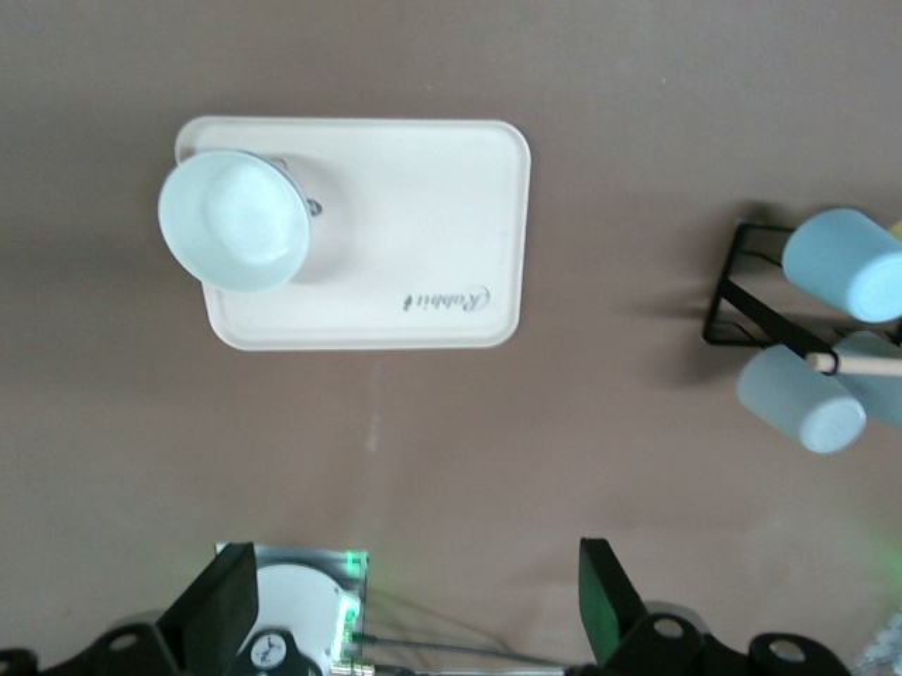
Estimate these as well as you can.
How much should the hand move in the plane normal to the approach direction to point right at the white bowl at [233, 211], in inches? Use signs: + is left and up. [7.3, 5.9]
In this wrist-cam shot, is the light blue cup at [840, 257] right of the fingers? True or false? true
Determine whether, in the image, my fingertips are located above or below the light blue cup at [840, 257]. below
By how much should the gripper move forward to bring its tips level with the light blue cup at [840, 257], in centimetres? 26.2
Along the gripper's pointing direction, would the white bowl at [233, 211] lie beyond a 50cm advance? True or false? false
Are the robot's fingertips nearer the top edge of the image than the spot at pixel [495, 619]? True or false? true
